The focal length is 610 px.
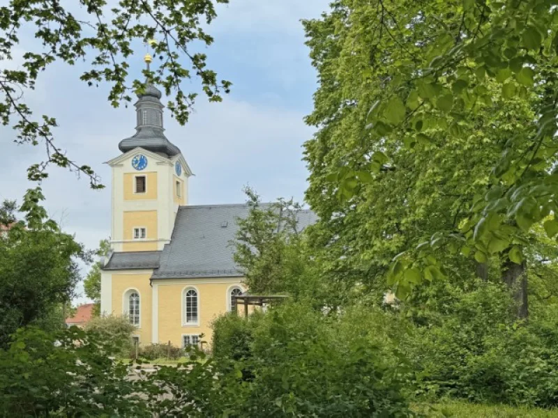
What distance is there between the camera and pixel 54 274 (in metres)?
20.8

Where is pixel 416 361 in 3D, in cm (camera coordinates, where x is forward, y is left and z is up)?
(1061, -240, -267)

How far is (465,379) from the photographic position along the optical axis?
9805mm

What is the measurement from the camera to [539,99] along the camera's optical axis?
13.1 metres

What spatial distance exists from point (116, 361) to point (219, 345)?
10927 mm

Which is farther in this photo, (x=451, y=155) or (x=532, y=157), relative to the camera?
(x=451, y=155)

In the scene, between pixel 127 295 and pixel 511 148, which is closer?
pixel 511 148

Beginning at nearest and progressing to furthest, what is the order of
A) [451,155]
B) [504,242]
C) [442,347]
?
[504,242] → [442,347] → [451,155]

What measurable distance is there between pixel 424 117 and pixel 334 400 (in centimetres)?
259

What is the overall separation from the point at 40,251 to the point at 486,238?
20.0 m

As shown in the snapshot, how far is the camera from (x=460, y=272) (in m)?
16.0

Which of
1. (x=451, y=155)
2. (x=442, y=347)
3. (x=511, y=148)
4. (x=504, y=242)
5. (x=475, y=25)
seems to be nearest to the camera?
(x=504, y=242)

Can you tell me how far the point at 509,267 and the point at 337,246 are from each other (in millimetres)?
4675

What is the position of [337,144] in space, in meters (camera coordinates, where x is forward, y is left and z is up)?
(16.31, -1.58, 1.73)

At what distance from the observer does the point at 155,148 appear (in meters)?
46.4

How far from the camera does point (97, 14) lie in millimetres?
8398

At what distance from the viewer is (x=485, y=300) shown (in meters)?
11.1

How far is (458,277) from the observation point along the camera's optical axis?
1413 cm

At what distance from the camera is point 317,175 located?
1792cm

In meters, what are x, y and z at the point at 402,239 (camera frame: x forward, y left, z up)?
(14.12, -2.86, -0.70)

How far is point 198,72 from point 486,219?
6.64 metres

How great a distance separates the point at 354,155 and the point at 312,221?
4176 cm
